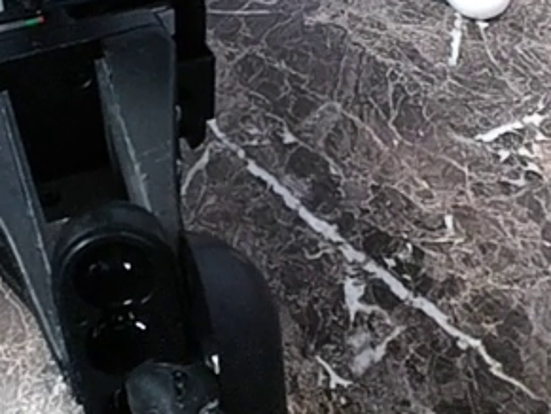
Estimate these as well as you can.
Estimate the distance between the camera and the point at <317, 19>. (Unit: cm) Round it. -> around 38 cm
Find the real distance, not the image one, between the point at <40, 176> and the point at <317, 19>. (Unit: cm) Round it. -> around 24 cm
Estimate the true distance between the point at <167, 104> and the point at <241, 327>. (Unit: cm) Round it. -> around 7 cm
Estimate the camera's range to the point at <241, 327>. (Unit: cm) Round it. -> around 11 cm
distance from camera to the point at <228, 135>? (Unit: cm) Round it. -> around 34 cm
